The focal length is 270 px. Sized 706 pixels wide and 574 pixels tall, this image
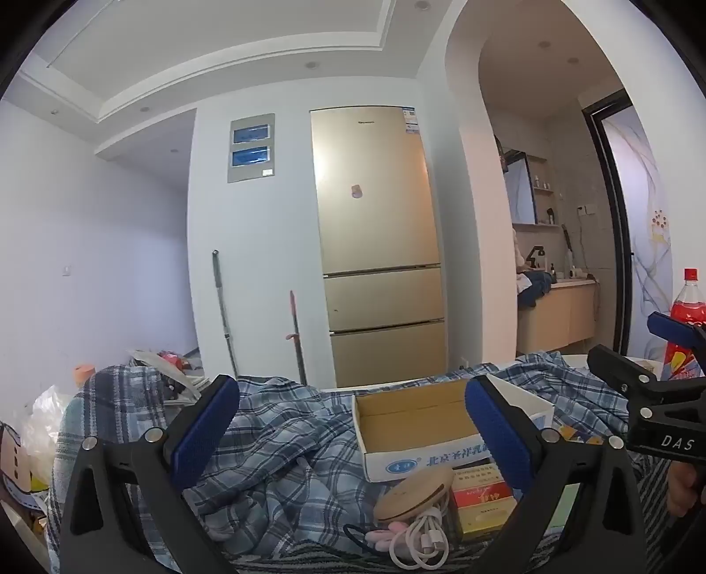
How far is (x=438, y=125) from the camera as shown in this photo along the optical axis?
1.43 metres

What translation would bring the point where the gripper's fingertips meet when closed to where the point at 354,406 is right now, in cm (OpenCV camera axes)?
(0.2, 11.8, 23.0)

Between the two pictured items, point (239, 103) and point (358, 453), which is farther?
point (239, 103)

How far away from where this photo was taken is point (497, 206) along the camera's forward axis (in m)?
1.24

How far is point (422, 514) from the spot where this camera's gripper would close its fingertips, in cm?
15.9

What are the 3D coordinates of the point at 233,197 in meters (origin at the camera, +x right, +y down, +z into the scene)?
(-0.779, -0.658, 1.566)

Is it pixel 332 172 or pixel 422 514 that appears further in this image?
pixel 332 172

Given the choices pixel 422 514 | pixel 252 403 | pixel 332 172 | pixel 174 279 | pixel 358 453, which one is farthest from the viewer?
pixel 174 279

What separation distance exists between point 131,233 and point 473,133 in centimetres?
332.6

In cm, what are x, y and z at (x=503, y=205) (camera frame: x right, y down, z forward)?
(81.2, -49.7, 124.5)

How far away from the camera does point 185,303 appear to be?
3.26 metres

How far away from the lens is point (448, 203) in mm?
1530

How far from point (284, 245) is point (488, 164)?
129.6cm

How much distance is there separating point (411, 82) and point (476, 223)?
134.6cm

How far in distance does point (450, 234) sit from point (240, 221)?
1325 mm

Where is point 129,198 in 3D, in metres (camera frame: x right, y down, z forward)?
(-2.530, -1.132, 2.132)

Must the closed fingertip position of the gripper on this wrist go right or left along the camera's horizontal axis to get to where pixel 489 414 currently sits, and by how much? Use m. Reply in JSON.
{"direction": "right", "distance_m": 0.048}

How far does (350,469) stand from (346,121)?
51.77 inches

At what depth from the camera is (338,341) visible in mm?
1164

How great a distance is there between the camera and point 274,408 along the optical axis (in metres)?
0.40

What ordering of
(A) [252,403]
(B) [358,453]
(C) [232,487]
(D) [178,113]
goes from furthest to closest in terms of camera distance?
(D) [178,113], (A) [252,403], (B) [358,453], (C) [232,487]

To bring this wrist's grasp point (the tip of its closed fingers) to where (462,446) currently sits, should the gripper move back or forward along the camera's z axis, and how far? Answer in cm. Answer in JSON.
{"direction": "forward", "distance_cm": 10.6}

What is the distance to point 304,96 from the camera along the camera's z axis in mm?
1534

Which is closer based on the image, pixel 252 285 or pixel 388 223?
pixel 388 223

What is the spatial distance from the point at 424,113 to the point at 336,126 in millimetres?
933

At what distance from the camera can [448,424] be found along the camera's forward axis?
0.35 meters

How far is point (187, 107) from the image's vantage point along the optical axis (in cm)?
145.5
